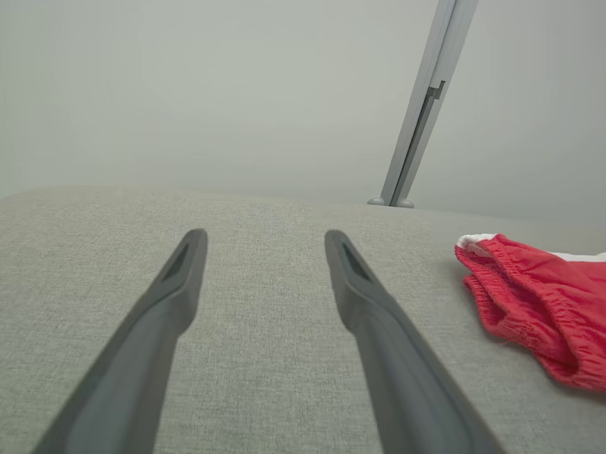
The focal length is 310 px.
Measured in 3D, the distance from pixel column 79, row 239 to pixel column 185, row 46 is 44.9 centimeters.
From the viewpoint of this photo, pixel column 185, row 46 is 55.0 centimeters away.
Between pixel column 79, row 239 and pixel column 449, row 147, the more distant from the lens is pixel column 449, row 147.
Looking at pixel column 483, row 287 and pixel column 265, row 414, the camera sits closer to pixel column 265, row 414.
The vector from pixel column 483, row 287 to pixel column 449, row 147 has a length of 51.1 centimeters.
In camera coordinates, pixel column 439, row 190 has a depth of 74.7 centimeters.
The range from the camera to pixel column 602, row 190 is 75.3 centimeters.
